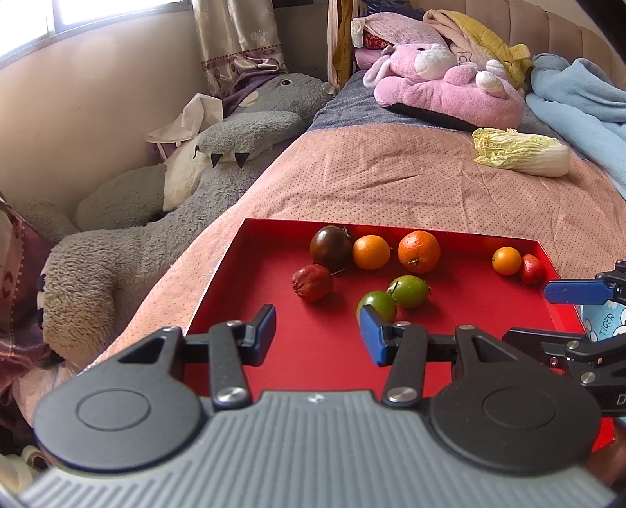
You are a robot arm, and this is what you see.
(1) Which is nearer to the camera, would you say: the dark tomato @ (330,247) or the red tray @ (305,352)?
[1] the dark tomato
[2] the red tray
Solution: 2
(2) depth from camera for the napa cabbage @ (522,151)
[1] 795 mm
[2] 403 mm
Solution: 2
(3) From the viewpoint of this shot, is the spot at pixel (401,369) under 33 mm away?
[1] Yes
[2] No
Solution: 2
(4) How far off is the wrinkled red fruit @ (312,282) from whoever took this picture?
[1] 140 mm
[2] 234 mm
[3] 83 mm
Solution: 2
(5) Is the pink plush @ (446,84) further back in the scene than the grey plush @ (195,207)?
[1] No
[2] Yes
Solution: 1
